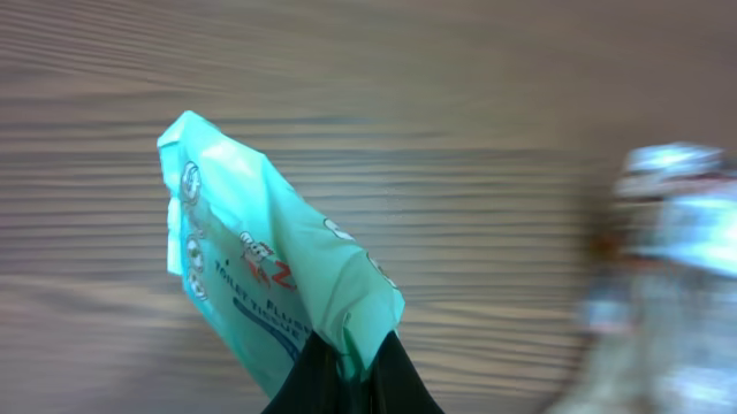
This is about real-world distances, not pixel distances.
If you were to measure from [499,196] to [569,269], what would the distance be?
0.072 metres

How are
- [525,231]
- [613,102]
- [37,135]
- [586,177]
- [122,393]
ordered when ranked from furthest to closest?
[613,102] → [586,177] → [525,231] → [37,135] → [122,393]

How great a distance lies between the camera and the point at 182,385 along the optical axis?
198 millimetres

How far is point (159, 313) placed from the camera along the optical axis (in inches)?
8.02

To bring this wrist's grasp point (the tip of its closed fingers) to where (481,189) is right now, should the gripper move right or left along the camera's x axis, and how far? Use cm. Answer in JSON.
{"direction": "right", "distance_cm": 8.2}

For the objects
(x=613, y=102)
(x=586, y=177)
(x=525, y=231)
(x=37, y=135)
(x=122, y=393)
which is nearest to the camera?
(x=122, y=393)

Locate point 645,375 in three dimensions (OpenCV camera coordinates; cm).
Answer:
(17.4, 10.6, 23.0)

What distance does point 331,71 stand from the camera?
0.260 meters

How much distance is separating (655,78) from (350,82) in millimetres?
273

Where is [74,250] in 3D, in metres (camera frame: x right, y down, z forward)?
(-0.159, 0.025, 0.202)

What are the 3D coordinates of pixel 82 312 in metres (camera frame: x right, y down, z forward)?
(-0.150, 0.057, 0.196)

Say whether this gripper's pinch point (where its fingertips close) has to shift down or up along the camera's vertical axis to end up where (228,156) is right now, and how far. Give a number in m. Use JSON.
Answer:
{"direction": "up", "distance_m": 0.049}

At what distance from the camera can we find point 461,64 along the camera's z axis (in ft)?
0.931

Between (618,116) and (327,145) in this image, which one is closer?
(327,145)

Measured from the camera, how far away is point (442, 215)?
25.2 centimetres

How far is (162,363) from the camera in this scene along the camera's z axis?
199mm

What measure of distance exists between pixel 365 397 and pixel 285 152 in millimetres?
186

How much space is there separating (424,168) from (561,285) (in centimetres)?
12.6

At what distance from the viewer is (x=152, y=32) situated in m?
0.240

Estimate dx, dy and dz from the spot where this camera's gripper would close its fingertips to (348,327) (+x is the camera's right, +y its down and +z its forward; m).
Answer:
(-0.003, -0.009, -0.016)

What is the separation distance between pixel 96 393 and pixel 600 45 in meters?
0.434

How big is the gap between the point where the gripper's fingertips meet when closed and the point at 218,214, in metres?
0.054

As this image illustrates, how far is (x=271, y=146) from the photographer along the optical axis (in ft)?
0.783

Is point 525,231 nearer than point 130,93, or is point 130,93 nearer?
point 130,93

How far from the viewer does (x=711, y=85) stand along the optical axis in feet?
1.102

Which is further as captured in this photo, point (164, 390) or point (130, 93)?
point (130, 93)

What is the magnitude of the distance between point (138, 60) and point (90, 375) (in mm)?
185
